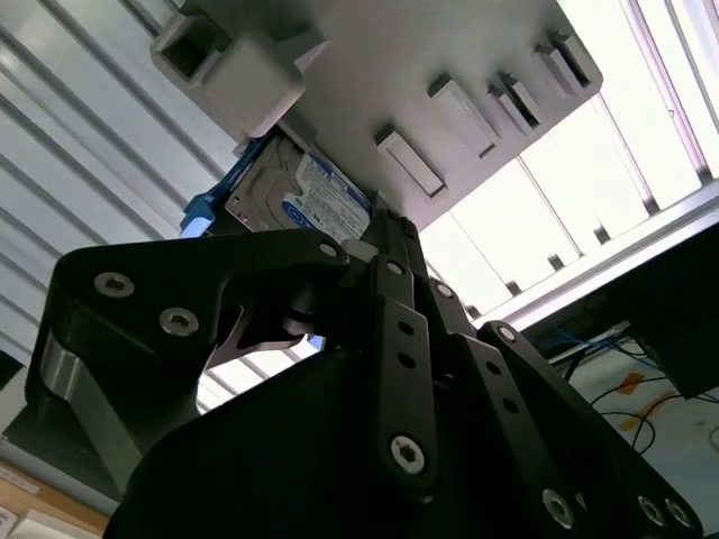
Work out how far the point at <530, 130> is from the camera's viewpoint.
27.8 centimetres

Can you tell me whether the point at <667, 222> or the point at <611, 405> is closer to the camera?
the point at <667, 222>

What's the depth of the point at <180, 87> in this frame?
29.2 centimetres

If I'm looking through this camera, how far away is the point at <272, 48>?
15.9 centimetres

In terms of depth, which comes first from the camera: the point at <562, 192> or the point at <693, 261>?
the point at <562, 192>

